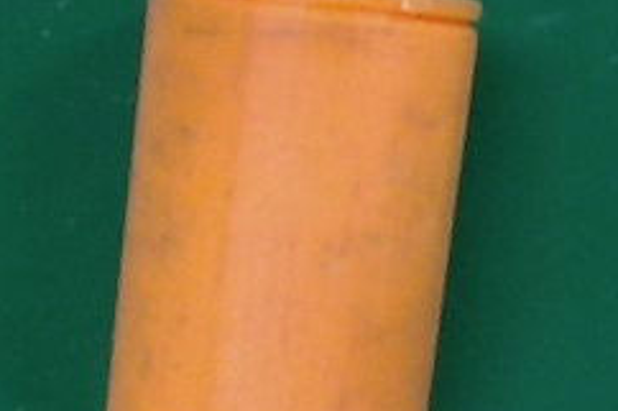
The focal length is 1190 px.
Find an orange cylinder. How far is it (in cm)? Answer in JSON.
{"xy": [305, 98], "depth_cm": 14.6}
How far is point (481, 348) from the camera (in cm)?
18.9
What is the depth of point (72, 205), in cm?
18.1
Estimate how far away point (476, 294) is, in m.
0.187
